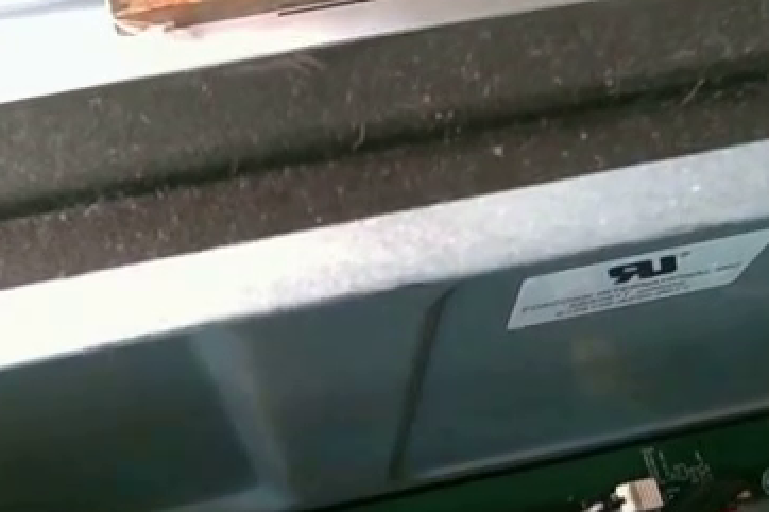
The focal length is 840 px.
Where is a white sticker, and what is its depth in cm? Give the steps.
Pixel: (682, 270)
Opposite edges: (514, 306), (761, 252)
Apparent size = √((761 - 514)² + (306 - 252)²) = 253 px
True size ≈ 3.0 cm
Distance = focal length · true size / apparent size = 840 · 3.0 / 253 = 10.0 cm
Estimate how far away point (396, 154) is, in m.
0.06
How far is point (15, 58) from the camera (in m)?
0.26
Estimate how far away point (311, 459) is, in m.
0.15
